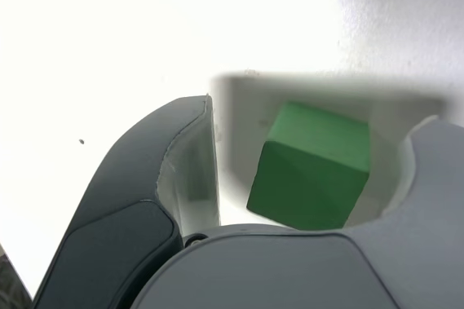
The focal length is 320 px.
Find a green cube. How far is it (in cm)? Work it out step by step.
Position in the image: (311, 177)
Edges: (261, 154), (363, 186)
Span in pixels = √((363 - 261)² + (186 - 154)²) = 107 px
True span ≈ 4.0 cm
Distance from the camera = focal length · true span / span in pixels = 320 · 4.0 / 107 = 12.0 cm
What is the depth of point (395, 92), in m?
0.13
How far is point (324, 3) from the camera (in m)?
0.13
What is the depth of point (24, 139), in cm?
26.0
